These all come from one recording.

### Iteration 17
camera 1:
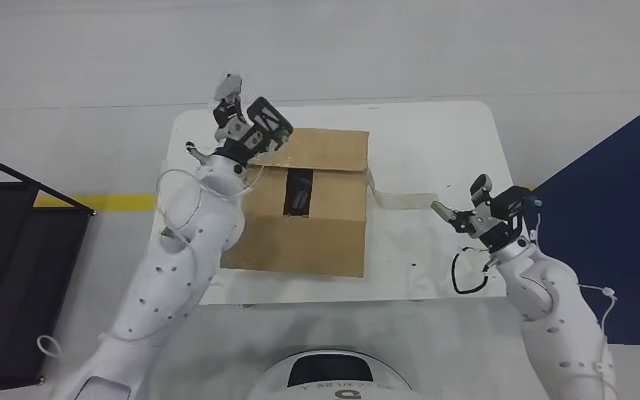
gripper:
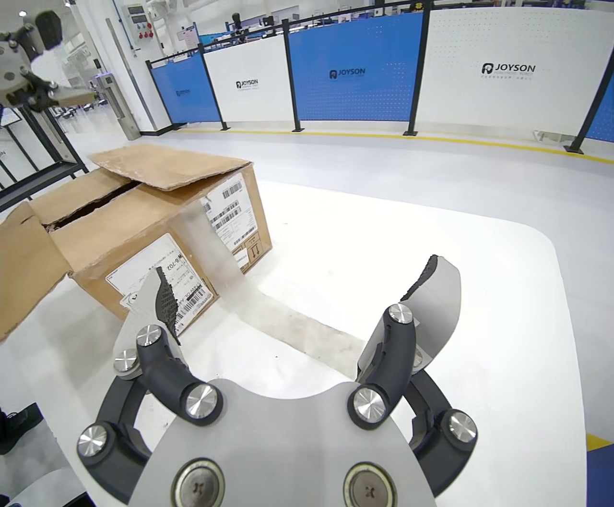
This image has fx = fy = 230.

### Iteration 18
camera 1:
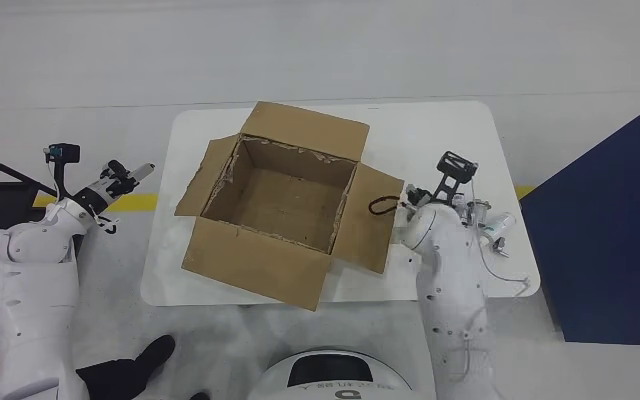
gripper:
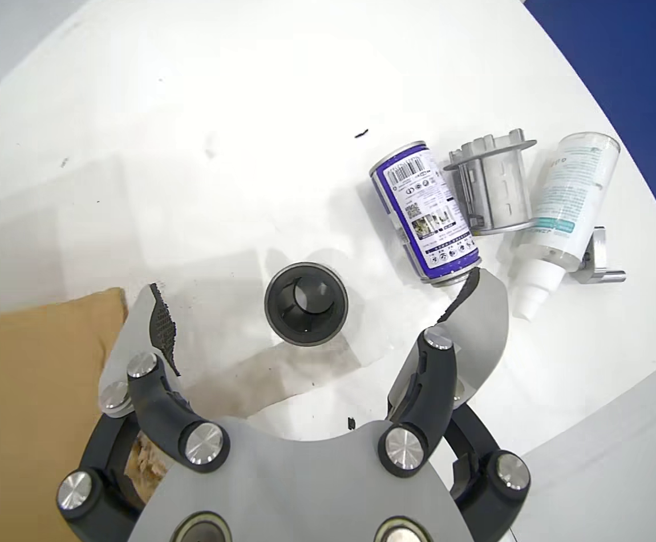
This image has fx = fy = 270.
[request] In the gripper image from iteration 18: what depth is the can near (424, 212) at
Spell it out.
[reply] Eighteen centimetres.
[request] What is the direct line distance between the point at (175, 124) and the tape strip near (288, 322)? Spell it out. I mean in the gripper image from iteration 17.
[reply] Five hundred seventeen centimetres.
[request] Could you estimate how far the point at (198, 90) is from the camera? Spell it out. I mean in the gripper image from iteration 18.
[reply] Twenty-four centimetres.
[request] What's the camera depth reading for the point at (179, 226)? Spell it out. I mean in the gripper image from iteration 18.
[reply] Twenty-four centimetres.
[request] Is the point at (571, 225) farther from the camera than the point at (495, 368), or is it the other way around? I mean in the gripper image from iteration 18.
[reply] The point at (495, 368).
